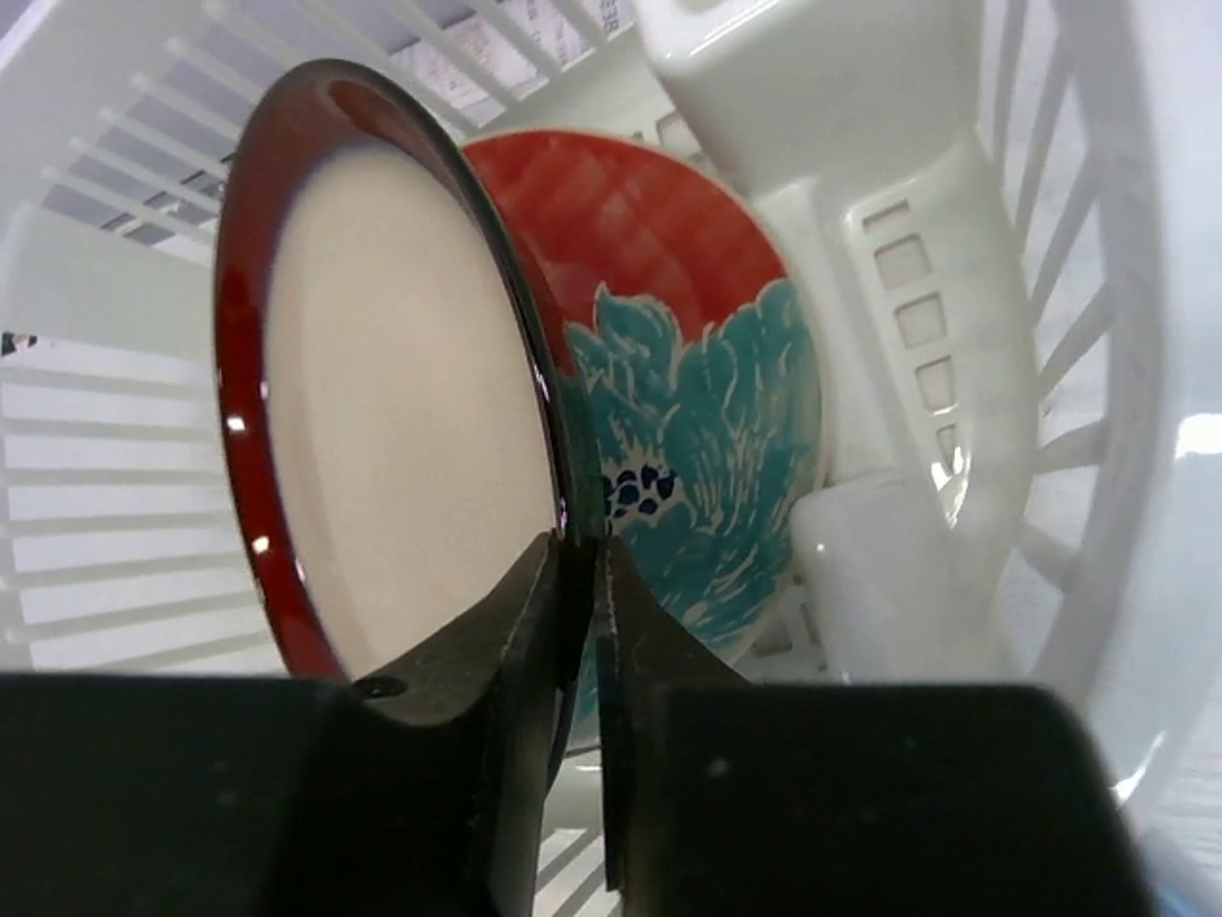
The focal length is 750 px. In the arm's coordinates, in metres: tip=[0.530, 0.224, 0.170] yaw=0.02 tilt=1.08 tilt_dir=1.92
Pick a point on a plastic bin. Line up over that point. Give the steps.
Plastic bin: at (917, 287)
Spot straight below the gripper: (757, 552)
Offset right in the picture ~ 0.046 m
Offset up in the picture ~ 0.084 m
Picture right, in the arm's axes = (cos(yaw), sin(yaw)) = (cos(0.02), sin(0.02)) = (1.000, 0.020)
Picture up, in the arm's axes = (-sin(yaw), cos(yaw)) = (-0.020, 1.000)
Move = offset right * picture right + offset up * picture up = 0.046 * (1.000, 0.020) + 0.084 * (-0.020, 1.000) = (0.044, 0.085) m
New position = tip + move = (0.530, 0.224) + (0.044, 0.085) = (0.574, 0.309) m
Distance to move = sqrt(0.044**2 + 0.085**2) = 0.096 m
Lined up before moving (within 0.02 m)? 0.096 >= 0.02, so no
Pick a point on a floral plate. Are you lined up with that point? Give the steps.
Floral plate: at (707, 402)
Spot straight below the gripper: (757, 552)
Offset right in the picture ~ -0.016 m
Offset up in the picture ~ 0.048 m
Picture right, in the arm's axes = (cos(yaw), sin(yaw)) = (cos(0.02), sin(0.02)) = (1.000, 0.020)
Picture up, in the arm's axes = (-sin(yaw), cos(yaw)) = (-0.020, 1.000)
Move = offset right * picture right + offset up * picture up = -0.016 * (1.000, 0.020) + 0.048 * (-0.020, 1.000) = (-0.017, 0.048) m
New position = tip + move = (0.530, 0.224) + (-0.017, 0.048) = (0.513, 0.272) m
Distance to move = sqrt((-0.017)**2 + 0.048**2) = 0.051 m
Lined up (within 0.02 m)? 0.051 >= 0.02, so no
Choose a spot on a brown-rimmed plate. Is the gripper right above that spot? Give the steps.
Brown-rimmed plate: at (401, 383)
Spot straight below the gripper: (757, 552)
Offset right in the picture ~ -0.077 m
Offset up in the picture ~ 0.047 m
Picture right, in the arm's axes = (cos(yaw), sin(yaw)) = (cos(0.02), sin(0.02)) = (1.000, 0.020)
Picture up, in the arm's axes = (-sin(yaw), cos(yaw)) = (-0.020, 1.000)
Move = offset right * picture right + offset up * picture up = -0.077 * (1.000, 0.020) + 0.047 * (-0.020, 1.000) = (-0.078, 0.045) m
New position = tip + move = (0.530, 0.224) + (-0.078, 0.045) = (0.452, 0.269) m
Distance to move = sqrt((-0.078)**2 + 0.045**2) = 0.090 m
Lined up (within 0.02 m)? 0.090 >= 0.02, so no
